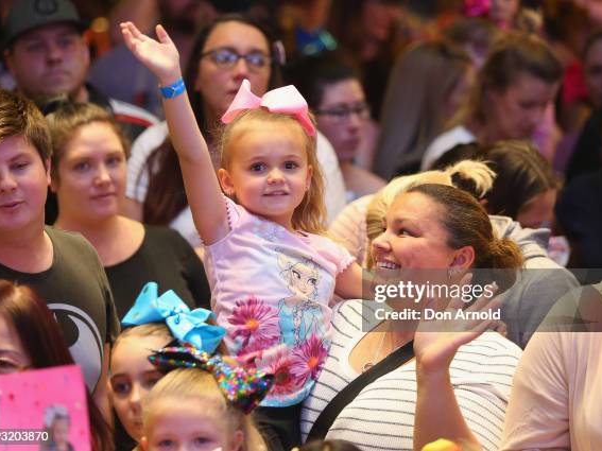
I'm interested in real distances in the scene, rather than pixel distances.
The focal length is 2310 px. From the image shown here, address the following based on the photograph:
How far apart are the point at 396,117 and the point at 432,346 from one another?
5121 mm

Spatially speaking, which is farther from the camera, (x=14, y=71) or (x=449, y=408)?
(x=14, y=71)

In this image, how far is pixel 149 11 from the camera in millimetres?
10131

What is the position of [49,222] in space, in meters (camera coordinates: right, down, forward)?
(-0.79, -0.01, 7.24)

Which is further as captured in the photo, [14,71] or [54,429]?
[14,71]

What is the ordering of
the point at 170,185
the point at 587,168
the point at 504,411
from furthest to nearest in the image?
1. the point at 587,168
2. the point at 170,185
3. the point at 504,411

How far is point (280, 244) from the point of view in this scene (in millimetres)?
6014

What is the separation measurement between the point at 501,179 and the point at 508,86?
214cm

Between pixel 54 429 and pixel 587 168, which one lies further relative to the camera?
pixel 587 168

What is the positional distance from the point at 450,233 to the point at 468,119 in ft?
11.0

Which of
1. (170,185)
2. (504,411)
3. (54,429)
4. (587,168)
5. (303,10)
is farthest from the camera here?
(303,10)

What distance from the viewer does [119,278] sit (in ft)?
22.0

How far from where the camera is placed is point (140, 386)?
5.53 metres

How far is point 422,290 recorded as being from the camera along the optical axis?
5.81 m

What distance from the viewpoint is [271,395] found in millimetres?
5883

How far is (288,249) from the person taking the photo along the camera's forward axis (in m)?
6.02

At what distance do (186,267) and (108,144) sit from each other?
1.44 ft

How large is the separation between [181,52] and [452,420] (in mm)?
5232

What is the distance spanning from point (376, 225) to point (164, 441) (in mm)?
1692

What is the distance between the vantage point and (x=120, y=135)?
23.4 feet

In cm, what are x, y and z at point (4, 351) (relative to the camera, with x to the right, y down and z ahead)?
(-63, 27, 487)

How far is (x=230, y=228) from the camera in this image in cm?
595

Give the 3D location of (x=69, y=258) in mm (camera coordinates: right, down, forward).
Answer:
(-591, 84, 5897)
